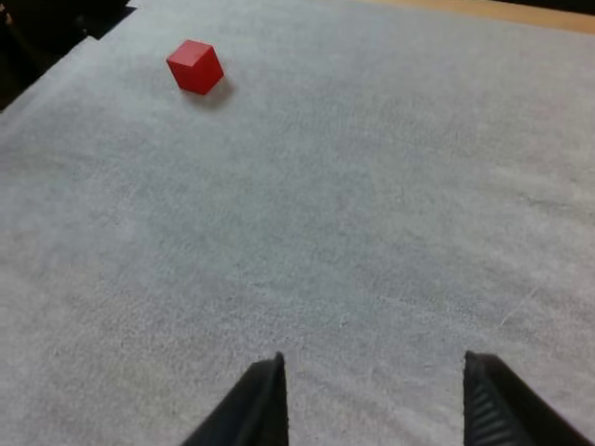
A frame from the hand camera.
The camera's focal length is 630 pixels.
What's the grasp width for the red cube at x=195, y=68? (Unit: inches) 2
